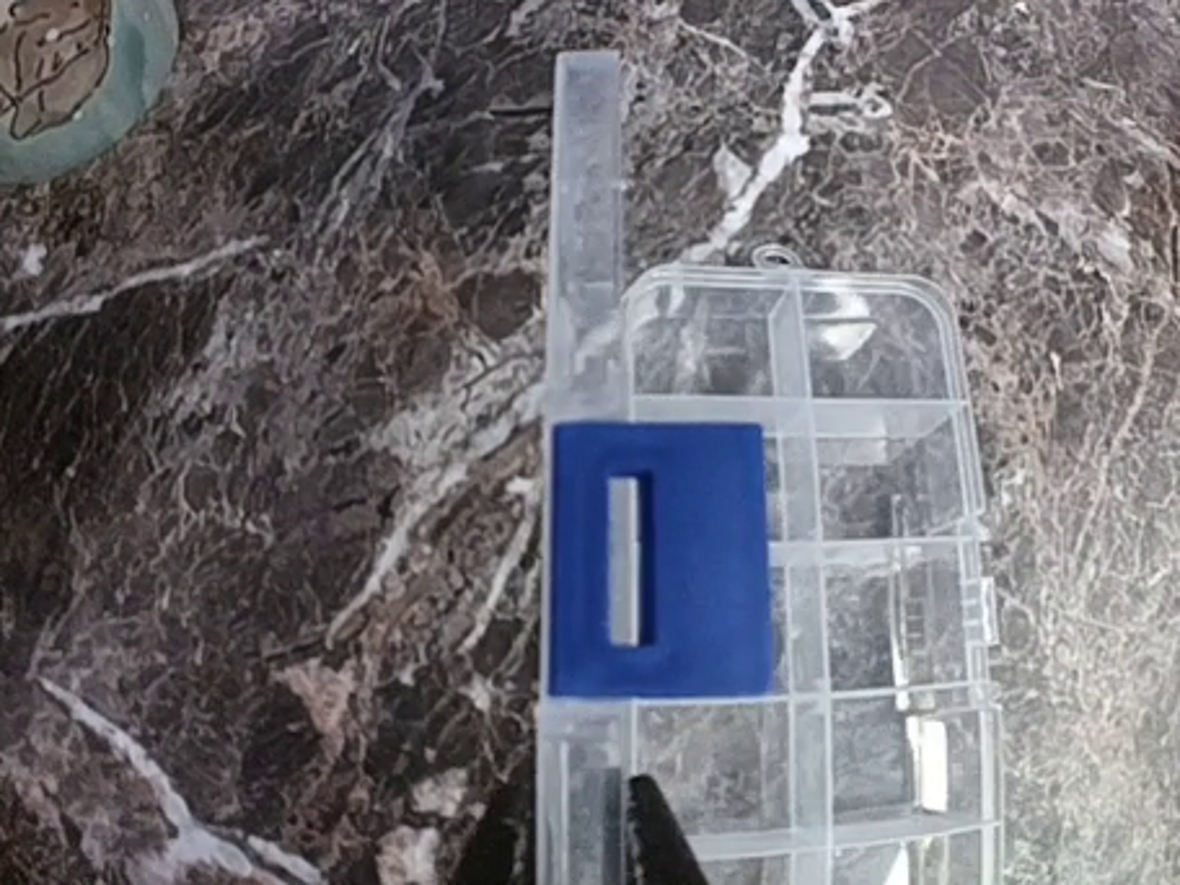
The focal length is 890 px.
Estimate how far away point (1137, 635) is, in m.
0.148
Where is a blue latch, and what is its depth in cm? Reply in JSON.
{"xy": [702, 643], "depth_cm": 7.1}
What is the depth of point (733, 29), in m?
0.210
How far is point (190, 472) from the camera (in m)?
0.169
